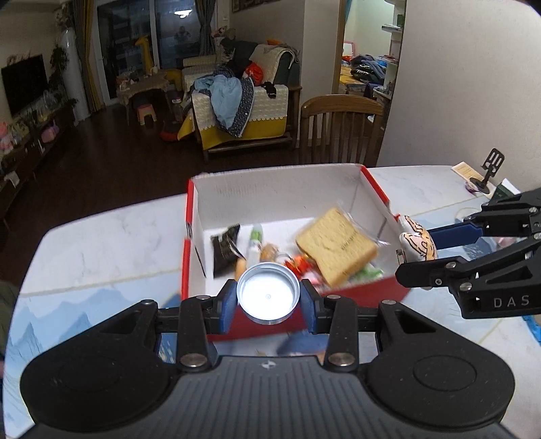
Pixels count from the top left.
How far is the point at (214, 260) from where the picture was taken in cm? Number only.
37.0
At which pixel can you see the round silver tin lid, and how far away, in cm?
(268, 297), 15.1 centimeters
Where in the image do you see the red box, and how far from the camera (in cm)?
(203, 189), 37.8 centimeters
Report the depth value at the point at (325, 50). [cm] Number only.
162.7
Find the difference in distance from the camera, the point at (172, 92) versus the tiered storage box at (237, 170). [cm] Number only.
Tiered storage box not visible.
